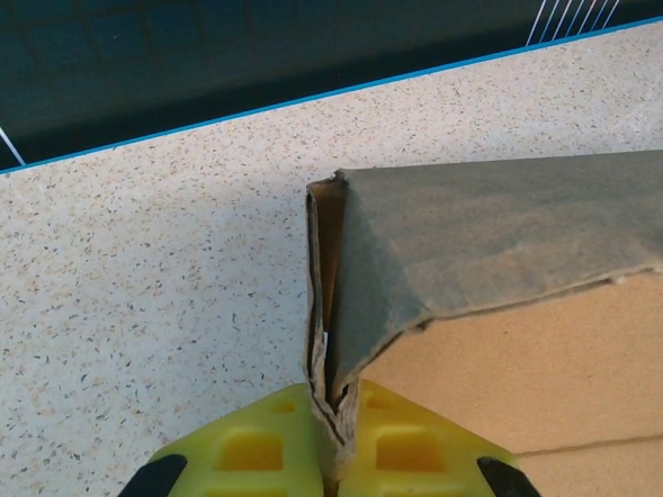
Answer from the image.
The range from the camera to pixel (580, 408) is 196 millimetres.
Of the two, pixel (529, 374) and pixel (151, 42), the one nearest the camera is pixel (529, 374).
Pixel (352, 462) is at a depth of 61 millimetres.
Subtracting the depth of pixel (498, 228) from that of pixel (630, 89) gives 343 millimetres.
From where the picture was taken, pixel (574, 382) is about 186 millimetres away.
Measured point to point, pixel (352, 462) and pixel (529, 374) are 139 millimetres apart.
